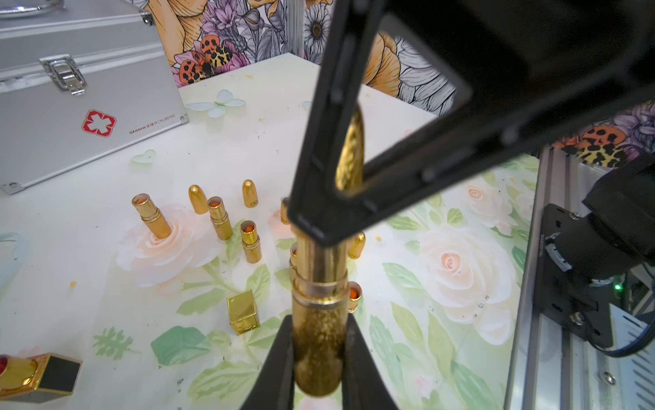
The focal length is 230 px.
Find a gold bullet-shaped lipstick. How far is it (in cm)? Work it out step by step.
Location: (148, 211)
Opposite edges: (136, 195), (167, 236)
Size in the image = √((167 − 136)² + (236 − 195)²) = 51 px
Real size ≈ 6.0 cm
Distance from the camera = focal length × real size ÷ size in the image = 230 × 6.0 ÷ 51 = 27.1 cm
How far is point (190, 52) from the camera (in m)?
0.557
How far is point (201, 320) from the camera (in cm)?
23.7
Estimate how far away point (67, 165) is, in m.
0.339
